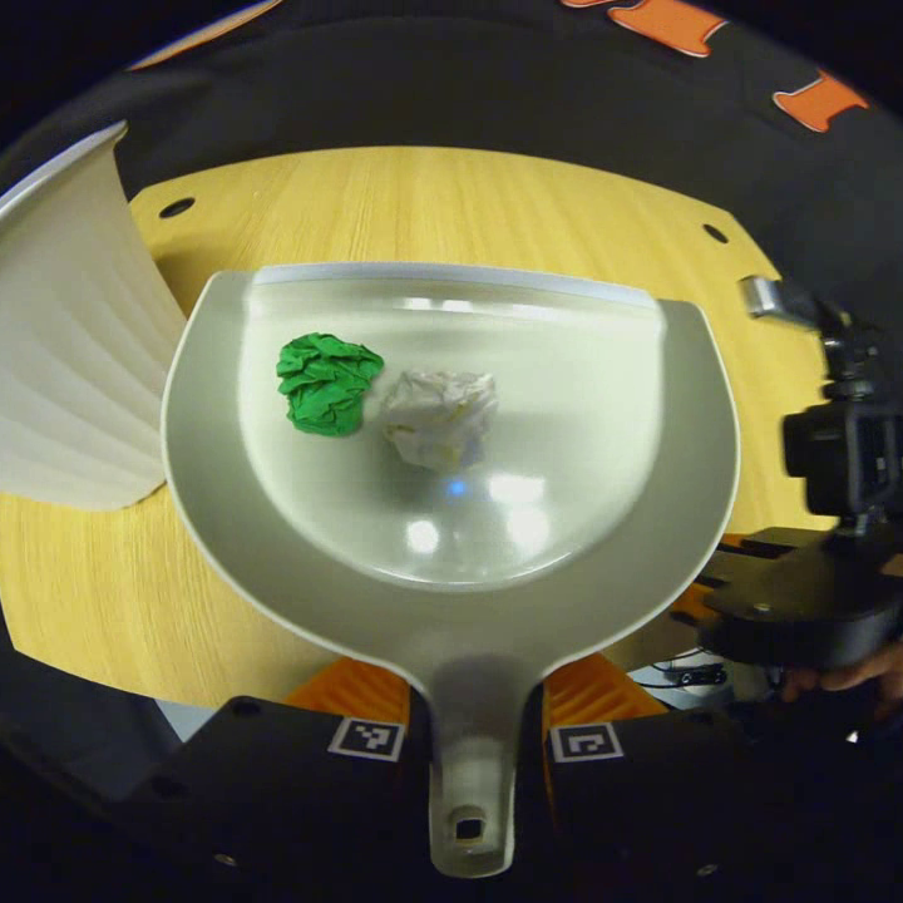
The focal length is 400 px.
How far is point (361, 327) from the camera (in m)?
0.152
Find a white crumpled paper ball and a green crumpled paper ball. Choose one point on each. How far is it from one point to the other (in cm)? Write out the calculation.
White crumpled paper ball: pixel (439, 417), depth ≈ 14.6 cm
Green crumpled paper ball: pixel (329, 381), depth ≈ 13.9 cm
Offset in the image plane ≈ 4.3 cm
Depth offset = 14.6 − 13.9 = 0.7 cm
Distance = √(offset in the image plane² + depth offset²) = √(4.3² + 0.7²) = 4.4 cm
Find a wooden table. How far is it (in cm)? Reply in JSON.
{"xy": [447, 202], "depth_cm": 37.3}
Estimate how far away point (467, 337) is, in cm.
15.8
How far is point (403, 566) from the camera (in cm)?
13.8
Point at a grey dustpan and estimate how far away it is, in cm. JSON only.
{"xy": [211, 503], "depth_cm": 10.8}
